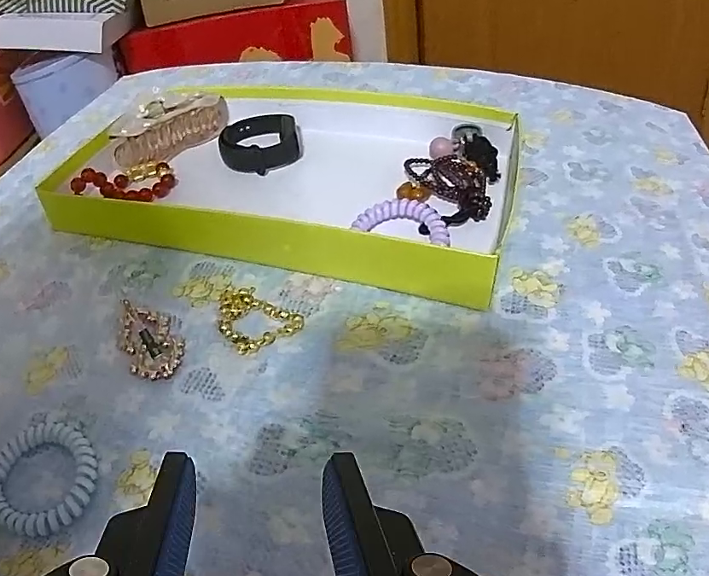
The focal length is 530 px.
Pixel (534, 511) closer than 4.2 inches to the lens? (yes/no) no
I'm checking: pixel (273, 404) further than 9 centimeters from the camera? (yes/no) yes
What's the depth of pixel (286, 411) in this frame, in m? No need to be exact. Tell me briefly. Pixel (286, 411) sits 0.20 meters from the camera.
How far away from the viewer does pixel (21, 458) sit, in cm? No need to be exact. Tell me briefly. The depth of pixel (21, 458) is 18 centimeters.
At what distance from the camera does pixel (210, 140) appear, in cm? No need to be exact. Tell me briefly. Measured from the camera, pixel (210, 140) is 37 centimeters away.
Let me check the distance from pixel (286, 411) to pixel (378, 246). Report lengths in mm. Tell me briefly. The distance of pixel (286, 411) from pixel (378, 246) is about 82 millimeters.
